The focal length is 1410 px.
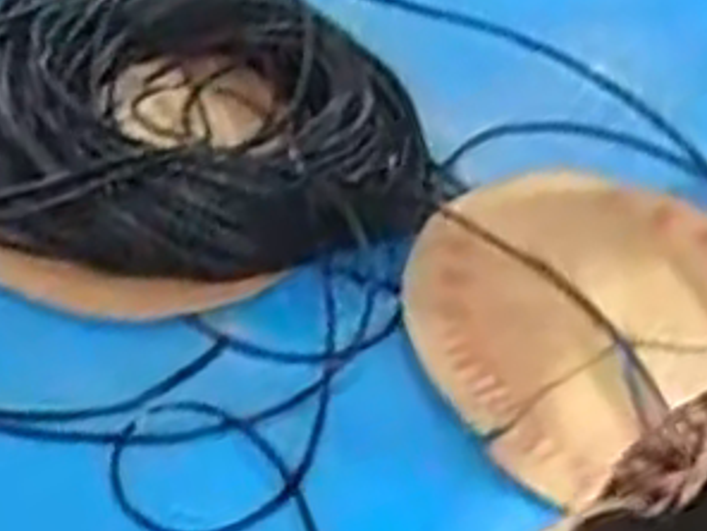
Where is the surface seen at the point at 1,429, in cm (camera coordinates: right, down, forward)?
(-33.4, 15.8, 132.4)

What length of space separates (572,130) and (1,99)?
67.9 cm

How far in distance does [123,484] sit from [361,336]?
1.019ft

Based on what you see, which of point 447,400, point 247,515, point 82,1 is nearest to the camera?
point 247,515

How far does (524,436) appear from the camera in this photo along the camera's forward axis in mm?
1433

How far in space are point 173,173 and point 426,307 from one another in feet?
0.986

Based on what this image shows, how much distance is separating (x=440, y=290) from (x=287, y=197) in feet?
0.620

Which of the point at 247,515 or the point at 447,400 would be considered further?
the point at 447,400

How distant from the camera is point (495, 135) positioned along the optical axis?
174.2 centimetres

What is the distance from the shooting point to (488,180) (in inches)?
65.18

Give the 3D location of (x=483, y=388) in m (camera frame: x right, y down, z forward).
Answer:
(0.125, 0.121, 1.457)

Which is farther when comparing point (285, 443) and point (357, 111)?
point (357, 111)

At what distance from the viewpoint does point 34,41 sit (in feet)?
5.232

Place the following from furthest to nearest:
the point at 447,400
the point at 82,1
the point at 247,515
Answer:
the point at 82,1, the point at 447,400, the point at 247,515

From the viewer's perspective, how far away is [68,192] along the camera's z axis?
4.588 feet

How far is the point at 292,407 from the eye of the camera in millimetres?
1414

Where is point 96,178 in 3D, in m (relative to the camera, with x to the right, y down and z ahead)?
(-0.257, -0.088, 1.408)

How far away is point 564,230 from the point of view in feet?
5.386

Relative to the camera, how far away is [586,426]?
4.822ft

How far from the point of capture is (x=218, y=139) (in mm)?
1582

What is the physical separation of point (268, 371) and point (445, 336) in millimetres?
193

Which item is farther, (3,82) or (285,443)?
(3,82)

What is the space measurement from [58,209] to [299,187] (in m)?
0.262
